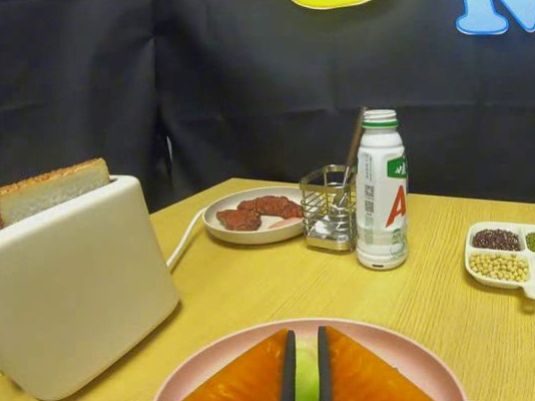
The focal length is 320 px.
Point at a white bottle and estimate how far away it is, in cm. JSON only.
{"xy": [383, 193], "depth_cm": 34.0}
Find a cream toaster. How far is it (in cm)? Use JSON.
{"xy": [65, 299], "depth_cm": 18.4}
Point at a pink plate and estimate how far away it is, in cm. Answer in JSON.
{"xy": [426, 357], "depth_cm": 18.7}
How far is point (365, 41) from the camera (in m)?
0.596
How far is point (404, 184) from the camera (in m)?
0.341
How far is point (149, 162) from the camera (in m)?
0.875
